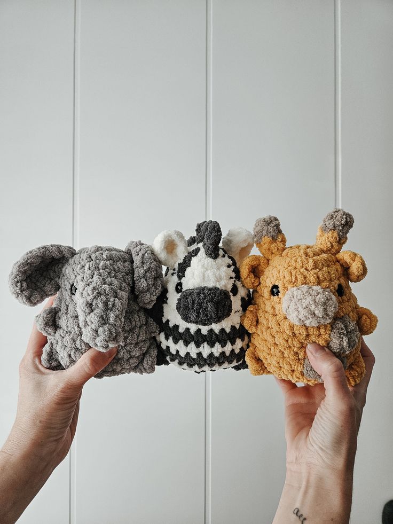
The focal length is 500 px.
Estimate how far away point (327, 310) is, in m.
0.355
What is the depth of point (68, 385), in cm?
39.7
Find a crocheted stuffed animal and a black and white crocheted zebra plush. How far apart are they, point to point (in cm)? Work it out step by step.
Crocheted stuffed animal: pixel (304, 300), depth ≈ 35.4 cm
Black and white crocheted zebra plush: pixel (202, 298), depth ≈ 36.5 cm
Gap across the image ≈ 7.2 cm
Depth gap = 36.5 − 35.4 = 1.1 cm
Total distance = √(gap across the image² + depth gap²) = √(7.2² + 1.1²) = 7.3 cm
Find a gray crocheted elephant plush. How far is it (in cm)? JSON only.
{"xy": [93, 302], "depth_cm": 36.1}
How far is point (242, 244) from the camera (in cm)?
41.8
